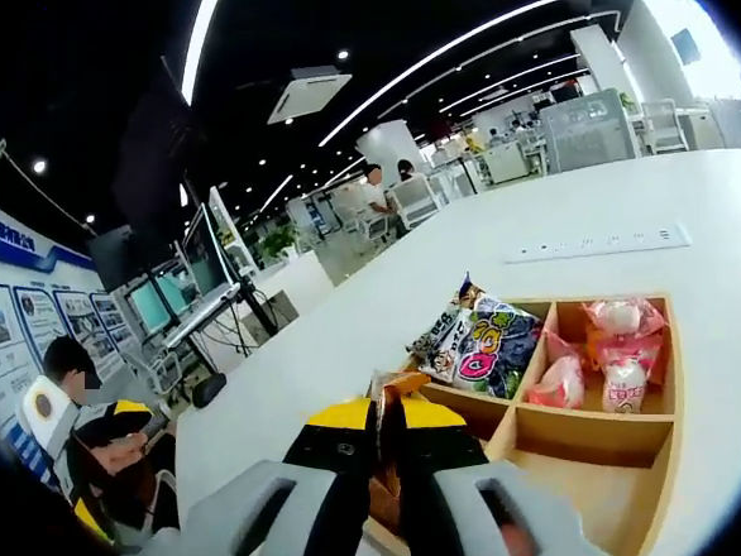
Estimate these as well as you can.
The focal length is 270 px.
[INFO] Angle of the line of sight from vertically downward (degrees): 74°
